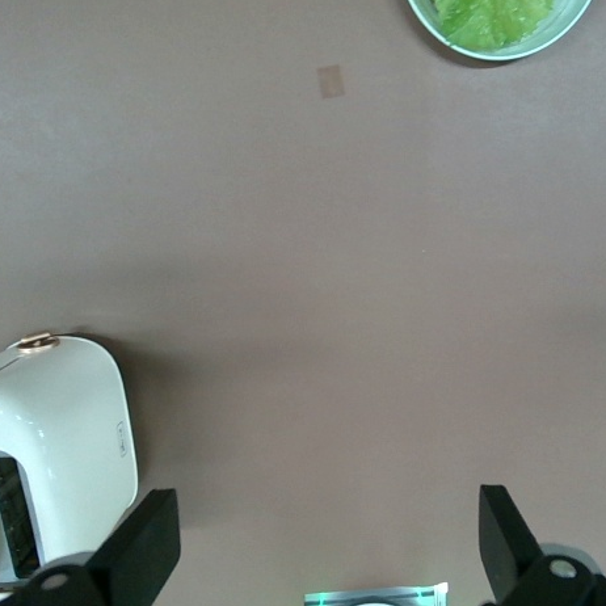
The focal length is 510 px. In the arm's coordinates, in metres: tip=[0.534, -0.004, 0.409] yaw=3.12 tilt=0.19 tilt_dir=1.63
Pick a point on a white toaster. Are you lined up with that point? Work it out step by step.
White toaster: pixel (64, 430)
Spot straight below the gripper: (347, 257)
Error right in the image: about -0.265 m
Error up in the image: about -0.130 m
Image right, in the arm's axes = (cos(yaw), sin(yaw)) = (cos(3.12), sin(3.12)) = (-1.000, 0.022)
Image up, in the arm's axes = (-sin(yaw), cos(yaw)) = (-0.022, -1.000)
Move = error right * image right + error up * image up = -0.265 * (-1.000, 0.022) + (-0.130) * (-0.022, -1.000) = (0.268, 0.124) m
Goal = tip + move = (0.534, -0.004) + (0.268, 0.124) = (0.802, 0.120) m
Length of the move = sqrt(0.268^2 + 0.124^2) = 0.295 m
Lined up (within 0.02 m)? 0.295 >= 0.02, so no
